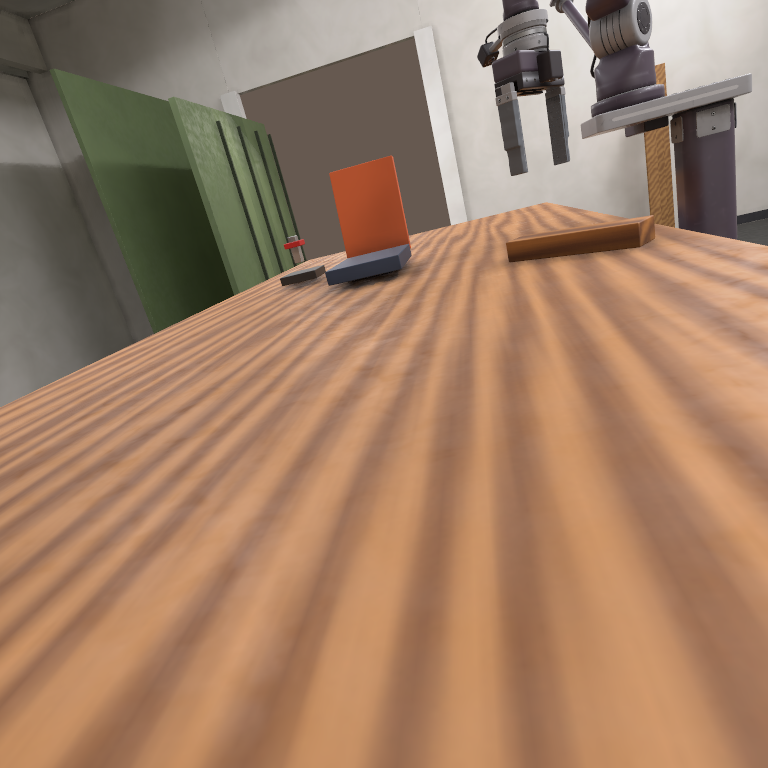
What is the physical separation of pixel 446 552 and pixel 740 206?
18.895 feet

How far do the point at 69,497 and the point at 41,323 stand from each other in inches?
213.60

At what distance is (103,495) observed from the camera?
0.369 metres

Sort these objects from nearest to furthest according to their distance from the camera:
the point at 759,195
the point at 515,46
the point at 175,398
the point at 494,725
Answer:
the point at 494,725
the point at 175,398
the point at 515,46
the point at 759,195

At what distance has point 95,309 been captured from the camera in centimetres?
557.3

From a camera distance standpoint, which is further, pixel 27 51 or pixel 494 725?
pixel 27 51

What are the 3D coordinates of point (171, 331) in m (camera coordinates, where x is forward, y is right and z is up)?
(1.146, -0.469, 0.116)

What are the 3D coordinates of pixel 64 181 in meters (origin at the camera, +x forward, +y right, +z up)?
(5.466, -3.361, 2.130)

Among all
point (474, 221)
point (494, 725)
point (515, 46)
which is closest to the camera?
point (494, 725)

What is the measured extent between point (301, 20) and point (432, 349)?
534.0 centimetres

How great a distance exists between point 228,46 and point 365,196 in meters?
4.692

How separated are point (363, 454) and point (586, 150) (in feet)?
17.184

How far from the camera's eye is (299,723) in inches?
6.35

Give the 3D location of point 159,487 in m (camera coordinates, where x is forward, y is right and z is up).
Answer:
(0.358, -0.155, -0.071)

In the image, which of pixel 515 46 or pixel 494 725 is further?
pixel 515 46

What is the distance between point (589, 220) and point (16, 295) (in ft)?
16.864

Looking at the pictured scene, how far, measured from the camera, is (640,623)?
0.165m

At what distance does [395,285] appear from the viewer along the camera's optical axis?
97.7 centimetres

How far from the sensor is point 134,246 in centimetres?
411.3

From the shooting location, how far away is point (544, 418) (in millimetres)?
315

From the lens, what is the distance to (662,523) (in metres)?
0.205

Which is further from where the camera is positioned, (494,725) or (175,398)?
(175,398)

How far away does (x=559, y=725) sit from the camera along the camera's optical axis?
0.464 feet
